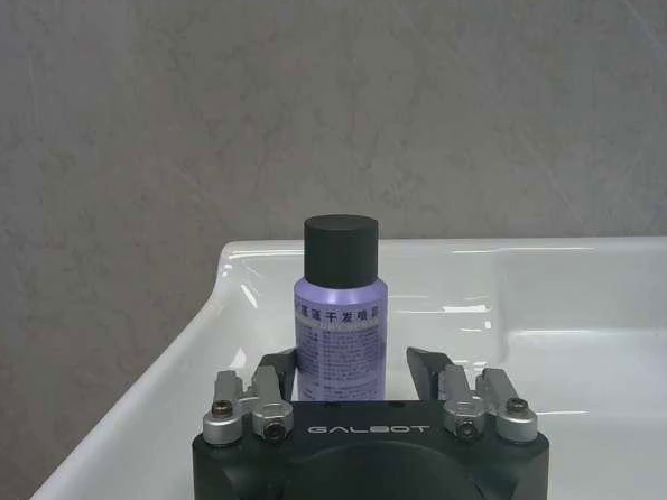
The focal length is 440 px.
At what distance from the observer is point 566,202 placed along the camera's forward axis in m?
0.339

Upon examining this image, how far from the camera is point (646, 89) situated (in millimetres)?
311

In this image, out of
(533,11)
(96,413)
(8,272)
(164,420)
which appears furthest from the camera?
(96,413)

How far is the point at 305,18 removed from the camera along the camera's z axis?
317mm

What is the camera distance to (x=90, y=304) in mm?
404

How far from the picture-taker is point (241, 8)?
0.319m

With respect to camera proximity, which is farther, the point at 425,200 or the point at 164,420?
the point at 425,200

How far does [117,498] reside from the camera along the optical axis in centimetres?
16.5

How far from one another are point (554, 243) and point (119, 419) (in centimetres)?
30.8

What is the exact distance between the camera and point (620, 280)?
0.325m

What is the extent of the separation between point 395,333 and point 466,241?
96 millimetres

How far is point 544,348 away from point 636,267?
0.300 feet

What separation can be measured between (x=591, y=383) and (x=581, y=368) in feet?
0.057

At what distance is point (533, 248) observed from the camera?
0.331m

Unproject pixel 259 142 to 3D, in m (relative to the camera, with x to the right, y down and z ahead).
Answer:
(-0.058, -0.084, 0.346)

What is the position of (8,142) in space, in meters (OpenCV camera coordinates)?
(-0.272, -0.090, 0.365)

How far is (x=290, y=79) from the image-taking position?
330 mm

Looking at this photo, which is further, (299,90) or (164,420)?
(299,90)

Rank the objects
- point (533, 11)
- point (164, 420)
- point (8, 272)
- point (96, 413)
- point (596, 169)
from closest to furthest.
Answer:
point (164, 420)
point (533, 11)
point (596, 169)
point (8, 272)
point (96, 413)

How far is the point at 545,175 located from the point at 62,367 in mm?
473

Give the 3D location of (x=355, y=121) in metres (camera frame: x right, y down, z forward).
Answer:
(0.017, -0.097, 0.335)
